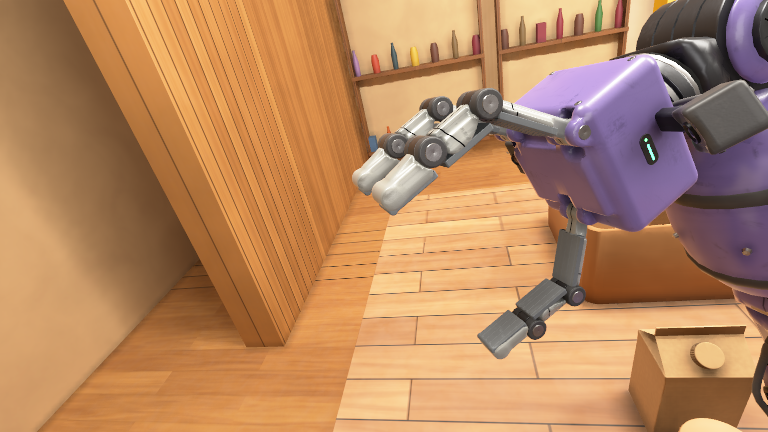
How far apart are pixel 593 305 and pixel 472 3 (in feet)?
10.46

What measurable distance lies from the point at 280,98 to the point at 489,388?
2055mm

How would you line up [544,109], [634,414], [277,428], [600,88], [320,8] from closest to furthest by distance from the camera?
[600,88]
[544,109]
[634,414]
[277,428]
[320,8]

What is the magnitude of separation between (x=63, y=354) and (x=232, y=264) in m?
1.13

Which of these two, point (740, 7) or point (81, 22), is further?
point (81, 22)

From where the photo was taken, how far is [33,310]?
187.6 cm

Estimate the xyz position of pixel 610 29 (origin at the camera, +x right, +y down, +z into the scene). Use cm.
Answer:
(187.0, -154.0, 309.6)

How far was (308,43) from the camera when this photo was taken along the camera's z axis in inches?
109.39

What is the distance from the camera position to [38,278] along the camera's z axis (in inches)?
75.24

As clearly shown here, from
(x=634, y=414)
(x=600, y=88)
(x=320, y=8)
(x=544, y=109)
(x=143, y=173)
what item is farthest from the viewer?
(x=320, y=8)

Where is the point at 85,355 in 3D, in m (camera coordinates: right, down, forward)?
(-1.671, 0.781, 2.100)

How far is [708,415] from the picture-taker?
0.49 meters

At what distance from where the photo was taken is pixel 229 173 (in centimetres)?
169.3

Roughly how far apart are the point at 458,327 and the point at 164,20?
1.50m

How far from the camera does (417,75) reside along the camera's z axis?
3.58 meters

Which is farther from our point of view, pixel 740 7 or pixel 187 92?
pixel 187 92

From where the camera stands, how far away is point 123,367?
2.12 metres

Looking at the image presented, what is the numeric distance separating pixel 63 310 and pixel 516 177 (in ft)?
10.52

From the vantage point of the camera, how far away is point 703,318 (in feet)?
2.25

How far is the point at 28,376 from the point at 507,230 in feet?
7.68

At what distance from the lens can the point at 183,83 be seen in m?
1.46

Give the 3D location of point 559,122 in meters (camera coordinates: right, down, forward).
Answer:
(0.093, -0.049, 0.198)

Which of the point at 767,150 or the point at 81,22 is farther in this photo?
the point at 81,22
